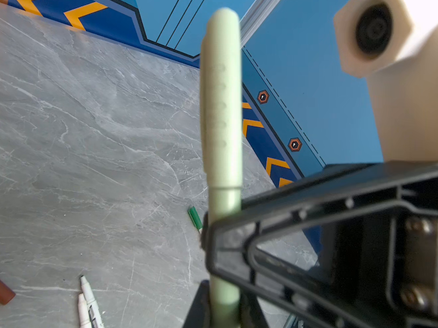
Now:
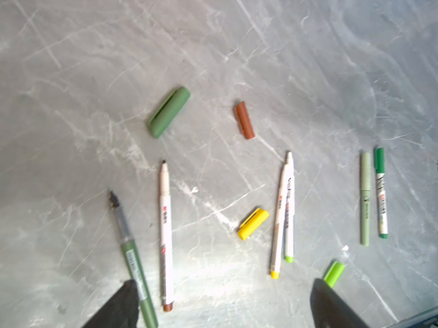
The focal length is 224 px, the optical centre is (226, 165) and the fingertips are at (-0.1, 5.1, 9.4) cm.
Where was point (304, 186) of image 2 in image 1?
[119, 298]
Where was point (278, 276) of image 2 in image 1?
out of view
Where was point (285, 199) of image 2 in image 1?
out of view
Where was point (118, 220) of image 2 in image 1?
out of view
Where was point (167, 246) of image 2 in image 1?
out of view
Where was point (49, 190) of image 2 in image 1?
out of view
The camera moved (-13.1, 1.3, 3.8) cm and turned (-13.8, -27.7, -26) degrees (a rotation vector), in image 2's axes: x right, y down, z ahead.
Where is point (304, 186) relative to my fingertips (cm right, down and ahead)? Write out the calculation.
Match in image 1: (119, 298)
Lens distortion: small
Without the rotation = (119, 298) rotated by (13.8, 27.7, 26) degrees = (209, 197)
Shift in x = 209 − 304 = -95 px
Pixels from centre = 209 − 226 = -17 px
Depth = (focal length × move right − pixels from centre × move ahead) ÷ shift = (224 × (-13.1) − (-17) × 3.8) ÷ (-95) = (-2934.4 − (-64.6)) ÷ (-95) = -2869.8 ÷ (-95) = 30.2 cm
Right of the camera ≈ 10.7 cm
Down from the camera ≈ 2.7 cm
From the fingertips = (right, down, depth) − fingertips = (10.7, 2.7, 30.2) − (-0.1, 5.1, 9.4) = (10.8, -2.4, 20.8) cm
Is that point where the fingertips would close? no
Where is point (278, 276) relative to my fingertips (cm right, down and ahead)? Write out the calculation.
Match in image 1: out of view, so can't triangulate
Estimated depth ≈ 26.2 cm
Right of the camera ≈ 6.1 cm
Down from the camera ≈ 12.2 cm
From the fingertips = (right, down, depth) − fingertips = (6.1, 12.2, 26.2) − (-0.1, 5.1, 9.4) = (6.2, 7.1, 16.8) cm
Is that point where the fingertips would close? no
